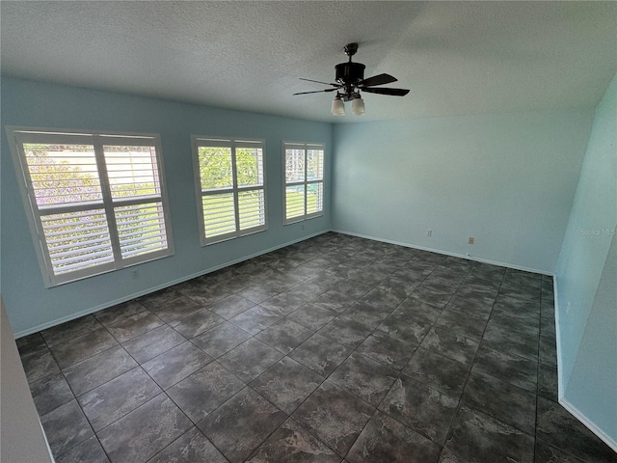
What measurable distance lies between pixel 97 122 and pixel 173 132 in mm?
838

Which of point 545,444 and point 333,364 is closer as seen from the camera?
point 545,444

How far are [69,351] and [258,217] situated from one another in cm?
315

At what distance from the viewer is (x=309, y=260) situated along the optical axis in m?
4.96

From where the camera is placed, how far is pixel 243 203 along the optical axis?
4.75 metres

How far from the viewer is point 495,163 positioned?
457cm

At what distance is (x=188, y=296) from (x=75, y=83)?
264 centimetres

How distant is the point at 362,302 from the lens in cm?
356

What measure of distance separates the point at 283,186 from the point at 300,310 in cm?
277

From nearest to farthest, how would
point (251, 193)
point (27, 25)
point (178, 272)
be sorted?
point (27, 25), point (178, 272), point (251, 193)

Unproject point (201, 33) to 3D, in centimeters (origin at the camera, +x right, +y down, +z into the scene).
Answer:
(-68, -127, 174)

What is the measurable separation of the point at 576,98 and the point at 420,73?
234 centimetres

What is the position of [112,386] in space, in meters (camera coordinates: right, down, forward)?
(-1.62, 1.28, 2.26)

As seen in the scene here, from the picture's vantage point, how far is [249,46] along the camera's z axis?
1970 millimetres

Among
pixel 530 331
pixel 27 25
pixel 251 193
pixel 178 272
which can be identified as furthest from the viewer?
pixel 251 193

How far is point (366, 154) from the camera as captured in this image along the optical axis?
5953 mm

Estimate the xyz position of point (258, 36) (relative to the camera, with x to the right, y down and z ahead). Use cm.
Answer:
(-33, -130, 181)

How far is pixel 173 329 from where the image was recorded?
3.00 m

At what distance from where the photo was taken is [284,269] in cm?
458

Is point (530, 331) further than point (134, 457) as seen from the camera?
Yes

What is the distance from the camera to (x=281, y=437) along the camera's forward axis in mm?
1842

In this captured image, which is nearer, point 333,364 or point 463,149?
point 333,364

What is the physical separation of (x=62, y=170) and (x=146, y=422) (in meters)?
2.60
